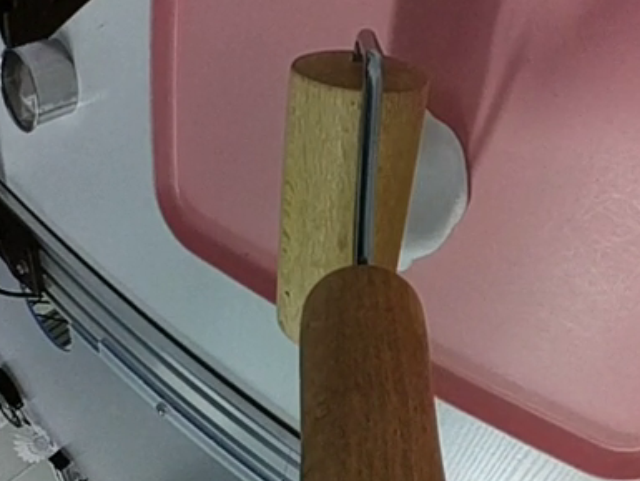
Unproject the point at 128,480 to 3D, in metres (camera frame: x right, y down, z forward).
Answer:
(-0.249, 0.302, 0.663)

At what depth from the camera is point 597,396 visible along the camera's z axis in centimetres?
22.5

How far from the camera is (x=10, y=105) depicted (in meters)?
0.381

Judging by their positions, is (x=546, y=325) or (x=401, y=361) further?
(x=546, y=325)

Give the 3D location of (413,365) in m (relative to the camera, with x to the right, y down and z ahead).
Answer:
(0.018, 0.024, 0.109)

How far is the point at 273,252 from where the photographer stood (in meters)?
0.308

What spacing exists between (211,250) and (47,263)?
0.268 metres

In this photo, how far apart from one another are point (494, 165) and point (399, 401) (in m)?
0.135

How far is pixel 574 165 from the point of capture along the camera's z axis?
190 mm

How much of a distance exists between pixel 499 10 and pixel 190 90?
174mm

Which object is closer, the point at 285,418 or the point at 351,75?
the point at 351,75

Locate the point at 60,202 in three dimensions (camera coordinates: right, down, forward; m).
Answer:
(-0.223, -0.031, 0.458)

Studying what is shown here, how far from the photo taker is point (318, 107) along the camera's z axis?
0.146m

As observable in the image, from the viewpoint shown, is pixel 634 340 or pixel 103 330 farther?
pixel 103 330

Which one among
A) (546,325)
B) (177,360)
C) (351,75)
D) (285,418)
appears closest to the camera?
(351,75)

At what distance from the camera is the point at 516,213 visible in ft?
0.696

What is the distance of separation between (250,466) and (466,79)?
0.344 metres

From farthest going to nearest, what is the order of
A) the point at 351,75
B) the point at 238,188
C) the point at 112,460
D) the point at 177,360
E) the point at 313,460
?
1. the point at 112,460
2. the point at 177,360
3. the point at 238,188
4. the point at 351,75
5. the point at 313,460

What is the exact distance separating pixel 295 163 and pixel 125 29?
0.217 metres

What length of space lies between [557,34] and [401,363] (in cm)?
13.1

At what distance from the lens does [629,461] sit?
0.223m

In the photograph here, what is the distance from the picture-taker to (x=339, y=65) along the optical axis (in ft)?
0.511

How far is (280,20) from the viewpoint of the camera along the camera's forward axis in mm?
240
